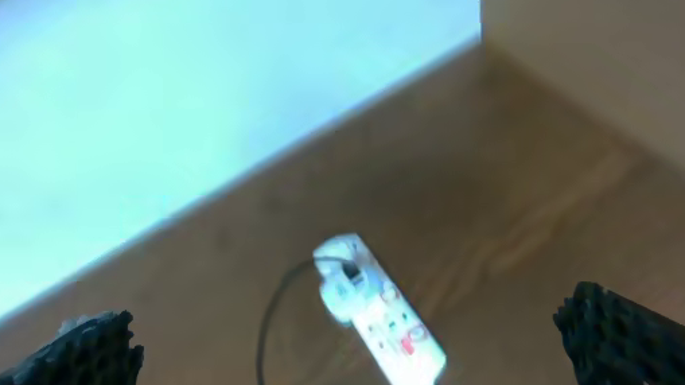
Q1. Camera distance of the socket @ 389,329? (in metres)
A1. Close to 0.504 m.

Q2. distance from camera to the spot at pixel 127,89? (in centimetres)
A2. That's 52.5 cm.

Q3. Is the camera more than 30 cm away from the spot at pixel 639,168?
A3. Yep.

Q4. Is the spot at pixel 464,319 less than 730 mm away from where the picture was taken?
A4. Yep.

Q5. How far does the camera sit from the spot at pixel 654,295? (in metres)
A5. It's roughly 0.485 m from the lens.

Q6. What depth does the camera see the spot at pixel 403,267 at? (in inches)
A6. Maybe 22.3 in.

